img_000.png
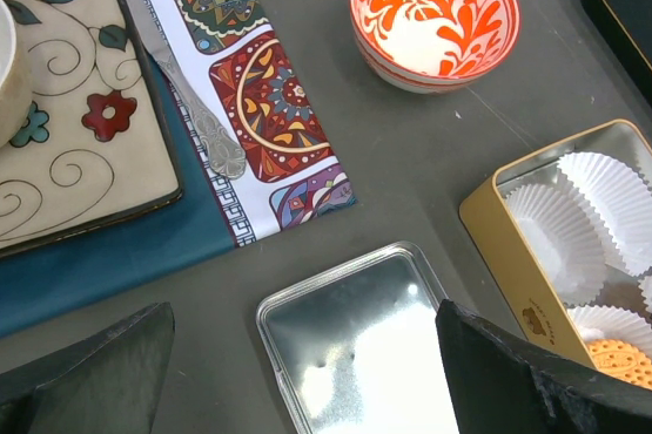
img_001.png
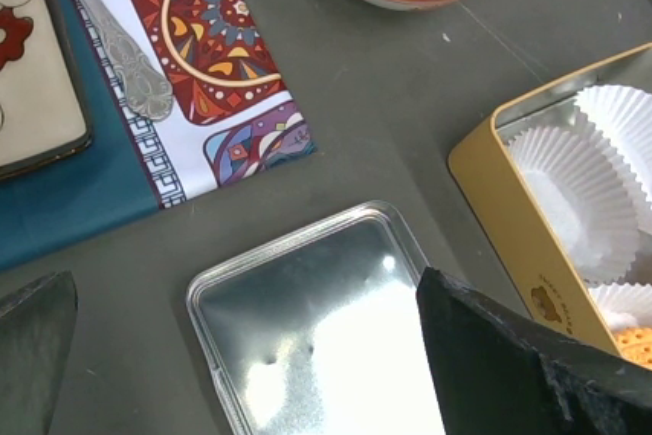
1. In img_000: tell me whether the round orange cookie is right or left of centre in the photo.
right
